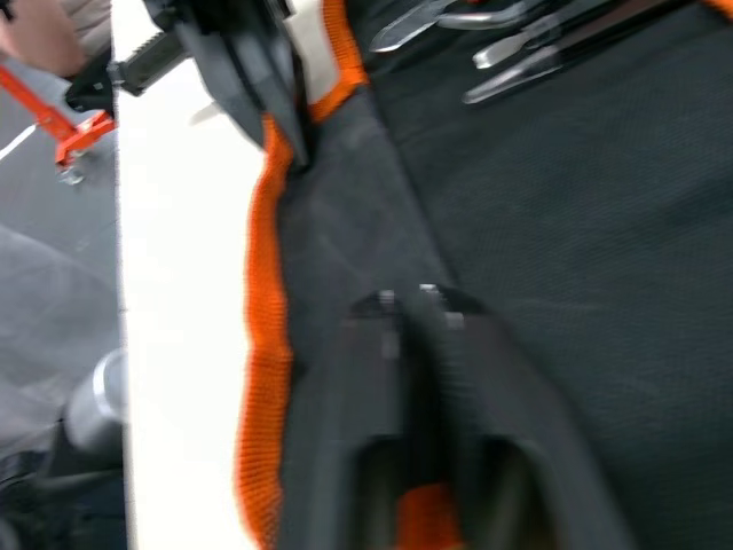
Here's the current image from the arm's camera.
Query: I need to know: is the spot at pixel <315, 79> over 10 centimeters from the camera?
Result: yes
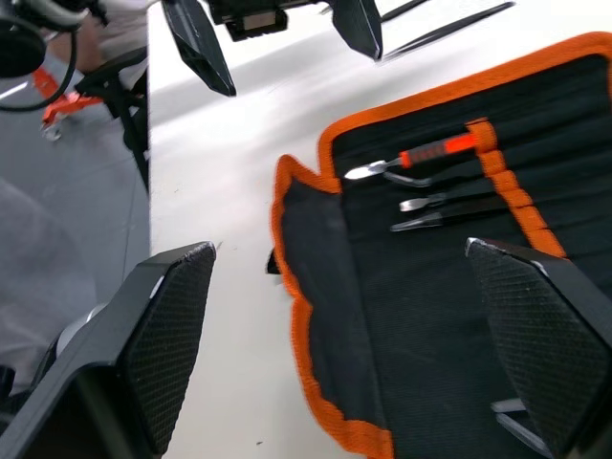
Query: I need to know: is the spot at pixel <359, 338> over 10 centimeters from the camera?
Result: yes
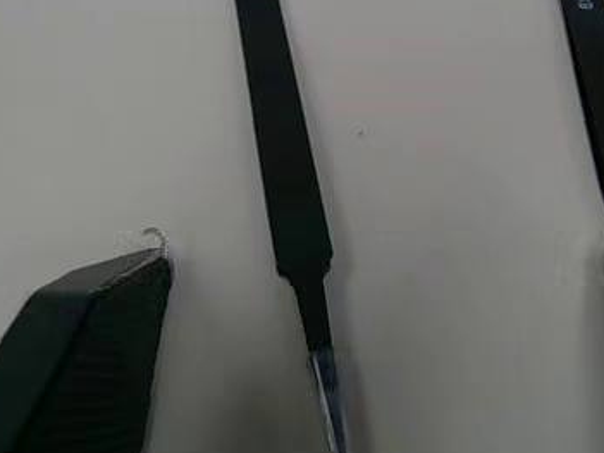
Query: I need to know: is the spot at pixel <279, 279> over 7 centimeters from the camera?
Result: yes
